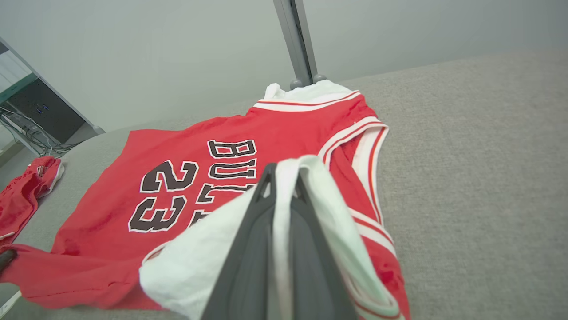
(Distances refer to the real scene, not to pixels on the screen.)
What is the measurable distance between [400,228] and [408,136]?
100 mm

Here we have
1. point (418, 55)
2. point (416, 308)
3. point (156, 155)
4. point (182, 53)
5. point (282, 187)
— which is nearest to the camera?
point (282, 187)

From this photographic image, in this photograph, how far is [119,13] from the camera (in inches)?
22.69

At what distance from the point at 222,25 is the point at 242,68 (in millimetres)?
121

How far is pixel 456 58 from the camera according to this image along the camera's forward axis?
514 millimetres

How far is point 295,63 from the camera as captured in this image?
0.606 meters

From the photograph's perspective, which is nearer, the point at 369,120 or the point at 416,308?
the point at 416,308

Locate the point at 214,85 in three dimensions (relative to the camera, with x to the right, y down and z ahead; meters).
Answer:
(-0.219, -0.231, 0.702)

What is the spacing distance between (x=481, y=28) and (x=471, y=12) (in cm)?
4.6

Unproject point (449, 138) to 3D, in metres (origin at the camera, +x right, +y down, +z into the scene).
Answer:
(0.157, -0.017, 0.199)

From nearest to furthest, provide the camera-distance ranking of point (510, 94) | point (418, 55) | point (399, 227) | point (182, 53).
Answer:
1. point (399, 227)
2. point (510, 94)
3. point (418, 55)
4. point (182, 53)

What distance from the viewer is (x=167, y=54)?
64.9cm

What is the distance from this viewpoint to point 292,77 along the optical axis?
63.4 centimetres

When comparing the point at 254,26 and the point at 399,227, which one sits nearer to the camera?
the point at 399,227

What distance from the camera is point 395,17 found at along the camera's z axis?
0.482m

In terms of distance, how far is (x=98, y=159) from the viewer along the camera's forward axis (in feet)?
1.355

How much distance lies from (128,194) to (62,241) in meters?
0.093

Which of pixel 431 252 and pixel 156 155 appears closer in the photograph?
pixel 431 252

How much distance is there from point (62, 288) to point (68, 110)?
2241mm

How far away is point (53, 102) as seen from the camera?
1613 millimetres

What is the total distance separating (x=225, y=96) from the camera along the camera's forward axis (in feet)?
2.386

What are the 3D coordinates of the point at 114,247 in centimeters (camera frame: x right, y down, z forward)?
(-18.1, 9.8, 22.7)

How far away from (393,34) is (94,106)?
3.670 feet
